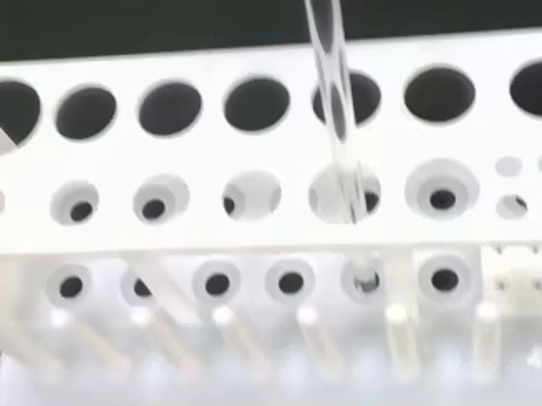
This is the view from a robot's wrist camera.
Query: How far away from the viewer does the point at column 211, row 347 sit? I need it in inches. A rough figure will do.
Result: about 15 in
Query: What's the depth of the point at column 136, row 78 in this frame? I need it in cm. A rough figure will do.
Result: about 33 cm
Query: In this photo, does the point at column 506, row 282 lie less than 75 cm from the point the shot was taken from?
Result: yes
